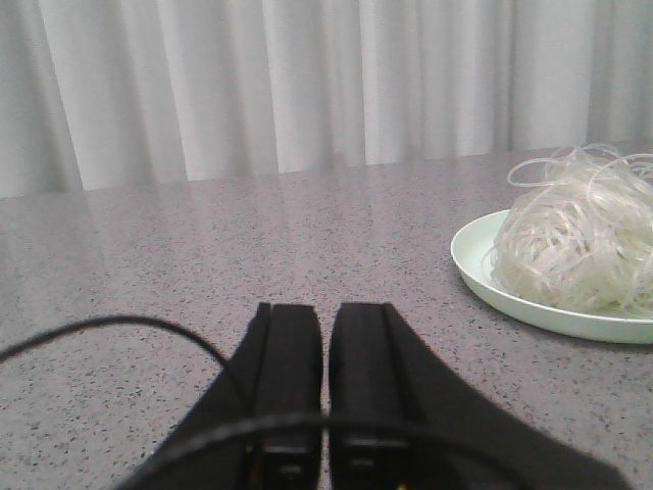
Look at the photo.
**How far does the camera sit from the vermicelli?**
27.1 centimeters

